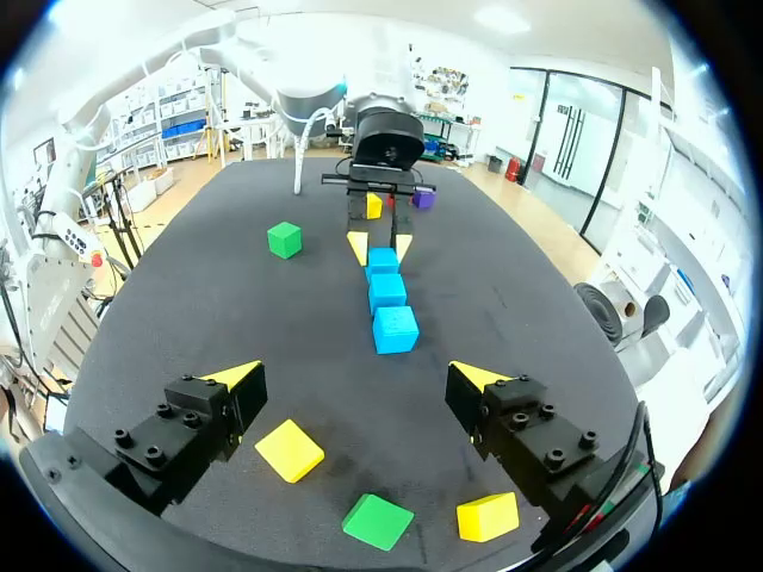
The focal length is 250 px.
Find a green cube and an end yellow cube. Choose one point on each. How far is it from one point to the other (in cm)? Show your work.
Green cube: pixel (284, 237), depth ~ 27.6 cm
End yellow cube: pixel (374, 203), depth ~ 37.6 cm
Difference across the image ~ 12.7 cm
Depth difference = 37.6 - 27.6 = 10.0 cm
Straight-line distance = sqrt(difference across the image**2 + depth difference**2) = sqrt(12.7**2 + 10.0**2) = 16.2 cm
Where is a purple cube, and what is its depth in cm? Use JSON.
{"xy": [427, 203], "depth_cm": 44.0}
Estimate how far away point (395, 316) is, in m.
0.205
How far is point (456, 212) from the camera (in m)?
0.449
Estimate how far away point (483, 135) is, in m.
3.957
